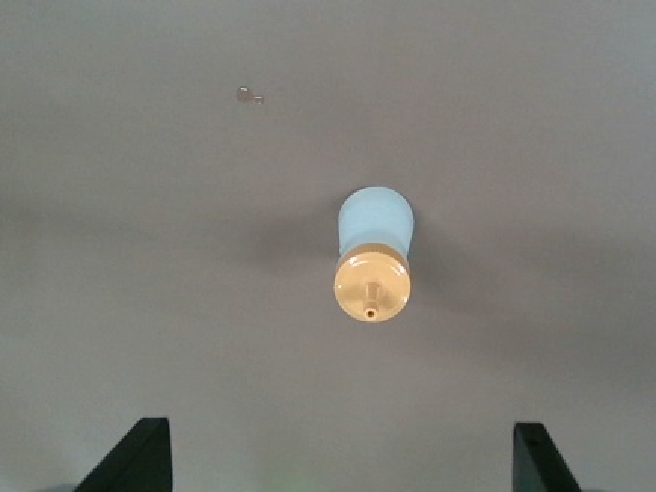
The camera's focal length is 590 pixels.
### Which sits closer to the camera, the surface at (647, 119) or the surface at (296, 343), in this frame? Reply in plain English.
Depth-wise, of the surface at (647, 119) and the surface at (296, 343), the nearer is the surface at (647, 119).

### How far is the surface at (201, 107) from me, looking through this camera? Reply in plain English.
The camera sees the surface at (201, 107) at a depth of 53.9 centimeters.

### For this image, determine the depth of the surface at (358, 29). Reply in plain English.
Relative to the camera, the surface at (358, 29) sits at a depth of 50.0 centimeters.

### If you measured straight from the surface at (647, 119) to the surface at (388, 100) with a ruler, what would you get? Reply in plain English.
Taking depth into account, the surface at (647, 119) and the surface at (388, 100) are 23.5 centimeters apart.

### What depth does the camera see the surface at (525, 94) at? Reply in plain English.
The surface at (525, 94) lies at roughly 50.0 centimeters from the camera.

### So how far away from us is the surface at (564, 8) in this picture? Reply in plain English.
In this image, the depth of the surface at (564, 8) is roughly 47.3 centimeters.

